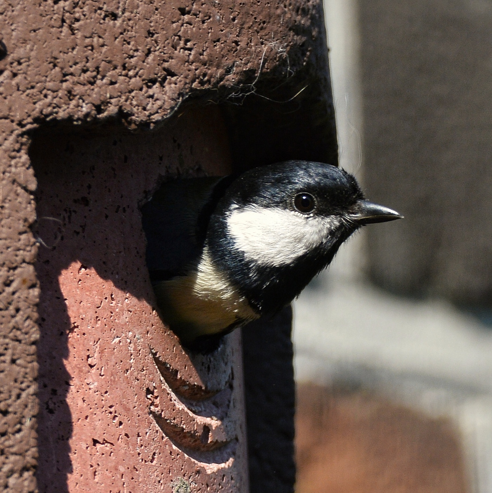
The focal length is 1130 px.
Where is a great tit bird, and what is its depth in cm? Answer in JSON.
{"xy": [247, 241], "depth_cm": 21.3}
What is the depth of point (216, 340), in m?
0.215
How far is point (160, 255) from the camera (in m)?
0.207
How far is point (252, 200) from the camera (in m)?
0.215
